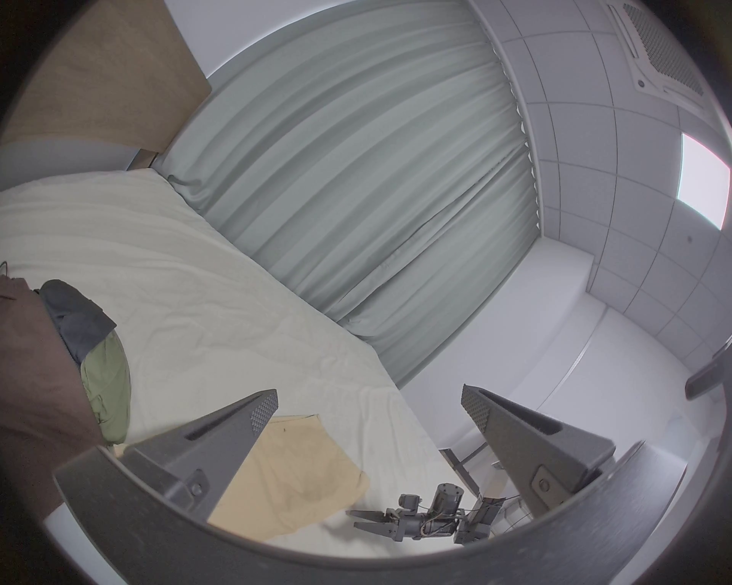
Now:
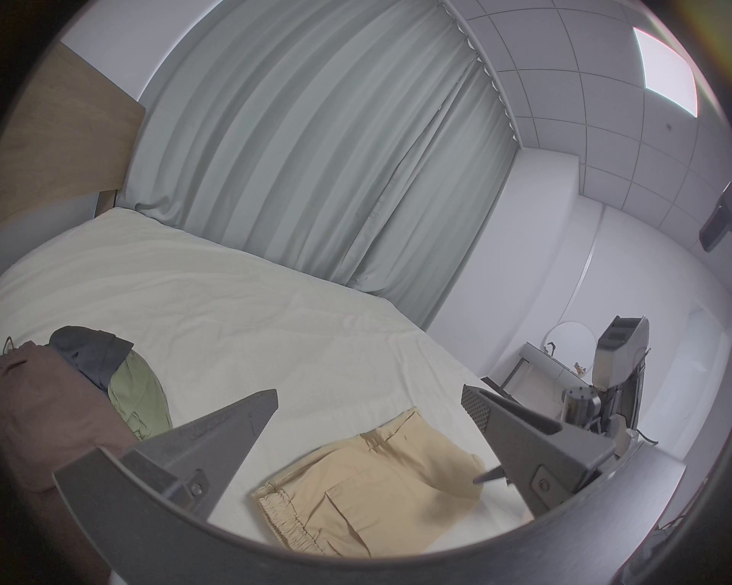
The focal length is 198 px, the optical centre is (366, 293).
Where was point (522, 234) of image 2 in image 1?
[520, 319]
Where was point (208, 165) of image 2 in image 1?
[248, 167]
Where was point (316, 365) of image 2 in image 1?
[281, 400]
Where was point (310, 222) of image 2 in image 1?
[323, 254]
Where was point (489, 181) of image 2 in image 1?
[502, 261]
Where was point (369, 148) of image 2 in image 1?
[400, 202]
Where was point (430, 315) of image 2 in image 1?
[409, 374]
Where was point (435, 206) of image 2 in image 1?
[445, 273]
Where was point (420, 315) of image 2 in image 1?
[399, 371]
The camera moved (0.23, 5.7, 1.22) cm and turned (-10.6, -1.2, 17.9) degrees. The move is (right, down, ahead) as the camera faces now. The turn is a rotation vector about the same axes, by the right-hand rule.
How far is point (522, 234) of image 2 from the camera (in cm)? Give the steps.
Same point in image 1: (520, 319)
Lens distortion: too large to triangulate
Depth: about 177.4 cm
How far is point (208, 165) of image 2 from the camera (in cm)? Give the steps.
Same point in image 1: (248, 167)
Lens distortion: too large to triangulate
Depth: about 68.0 cm
